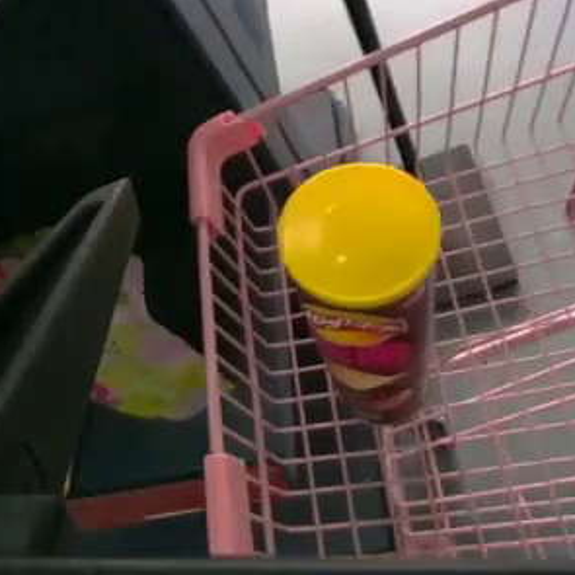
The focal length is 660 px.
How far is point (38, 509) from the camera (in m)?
0.064
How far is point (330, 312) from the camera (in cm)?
30.0
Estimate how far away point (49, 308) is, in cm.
9.1
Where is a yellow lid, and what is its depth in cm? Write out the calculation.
Position in the image: (359, 217)
Opposite edges: (279, 236), (439, 236)
Span in the image = 439 - 279 = 160 px
Physical span ≈ 7.1 cm
Depth = focal length · physical span / span in the image = 660 · 7.1 / 160 = 29.3 cm
